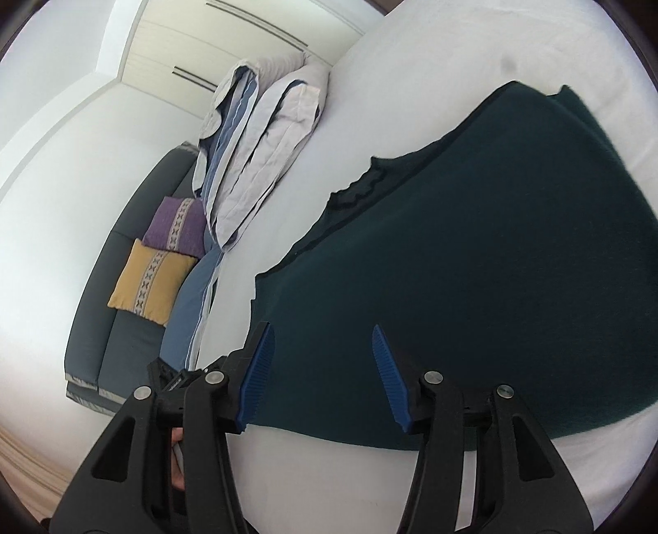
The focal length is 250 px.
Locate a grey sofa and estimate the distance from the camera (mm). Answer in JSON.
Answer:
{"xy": [106, 320], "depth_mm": 1096}

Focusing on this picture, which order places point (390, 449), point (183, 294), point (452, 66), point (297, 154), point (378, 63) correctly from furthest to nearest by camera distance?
point (183, 294), point (297, 154), point (378, 63), point (452, 66), point (390, 449)

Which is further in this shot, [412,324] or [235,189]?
[235,189]

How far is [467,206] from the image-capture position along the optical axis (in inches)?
6.45

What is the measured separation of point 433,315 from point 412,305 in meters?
0.020

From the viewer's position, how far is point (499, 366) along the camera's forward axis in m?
0.106

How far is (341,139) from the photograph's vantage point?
45.1 cm

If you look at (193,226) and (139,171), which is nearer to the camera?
(193,226)

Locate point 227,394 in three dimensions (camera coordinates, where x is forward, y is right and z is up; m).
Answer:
(0.071, -0.031, -0.042)

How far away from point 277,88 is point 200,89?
215.0cm

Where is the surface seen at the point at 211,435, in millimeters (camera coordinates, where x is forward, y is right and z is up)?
(51, -29, -44)

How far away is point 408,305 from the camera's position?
0.579 feet

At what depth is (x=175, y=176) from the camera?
165.0 centimetres

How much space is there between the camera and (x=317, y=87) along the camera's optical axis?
1.874 feet

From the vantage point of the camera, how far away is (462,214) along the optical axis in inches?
6.52

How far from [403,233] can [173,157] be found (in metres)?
2.177

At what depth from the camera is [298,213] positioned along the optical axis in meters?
0.470

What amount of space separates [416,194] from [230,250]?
0.825 m

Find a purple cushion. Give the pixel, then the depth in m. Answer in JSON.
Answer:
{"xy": [176, 226], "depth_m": 1.332}

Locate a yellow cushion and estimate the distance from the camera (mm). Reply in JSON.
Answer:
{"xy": [147, 283], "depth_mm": 1169}
